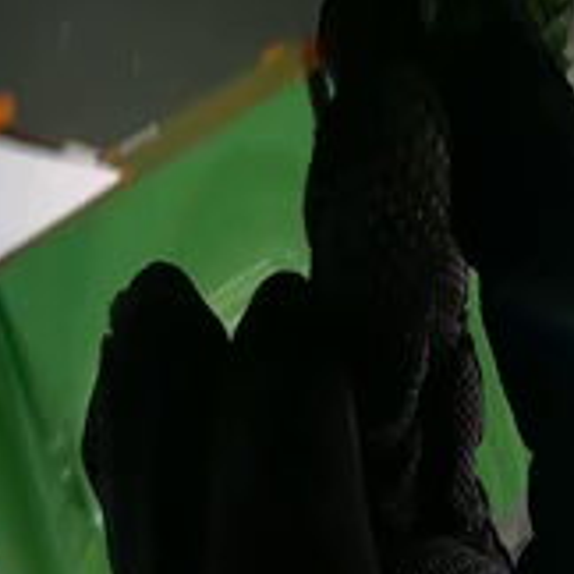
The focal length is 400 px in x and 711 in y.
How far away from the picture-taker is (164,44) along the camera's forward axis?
0.580 ft

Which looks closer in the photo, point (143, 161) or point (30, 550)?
point (143, 161)

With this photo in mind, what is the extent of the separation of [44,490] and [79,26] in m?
1.314

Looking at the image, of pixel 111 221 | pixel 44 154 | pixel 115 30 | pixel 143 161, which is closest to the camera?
pixel 115 30

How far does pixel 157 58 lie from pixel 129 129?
0.221ft

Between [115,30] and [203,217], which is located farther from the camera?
[203,217]

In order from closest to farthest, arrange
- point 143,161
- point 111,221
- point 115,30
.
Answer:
point 115,30 → point 143,161 → point 111,221

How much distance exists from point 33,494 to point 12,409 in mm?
152

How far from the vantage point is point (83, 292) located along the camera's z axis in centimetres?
120.3

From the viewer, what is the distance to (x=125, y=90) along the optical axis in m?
0.193

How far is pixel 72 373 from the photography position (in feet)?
3.985

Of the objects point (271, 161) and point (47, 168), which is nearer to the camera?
point (47, 168)

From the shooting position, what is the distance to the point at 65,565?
1.220 metres

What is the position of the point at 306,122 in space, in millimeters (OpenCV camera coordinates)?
(65, -293, 1274)

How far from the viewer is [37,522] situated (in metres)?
1.209

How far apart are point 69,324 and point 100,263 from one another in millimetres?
135

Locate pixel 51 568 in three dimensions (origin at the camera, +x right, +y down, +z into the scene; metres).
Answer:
(-0.691, 0.468, 1.213)

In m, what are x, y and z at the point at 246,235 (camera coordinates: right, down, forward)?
(-0.120, -0.087, 1.226)

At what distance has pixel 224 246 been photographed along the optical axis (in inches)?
47.88

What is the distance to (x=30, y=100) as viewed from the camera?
154 mm

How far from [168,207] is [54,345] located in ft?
1.307

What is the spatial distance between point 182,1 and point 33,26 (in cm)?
5.2

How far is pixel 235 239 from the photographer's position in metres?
1.220
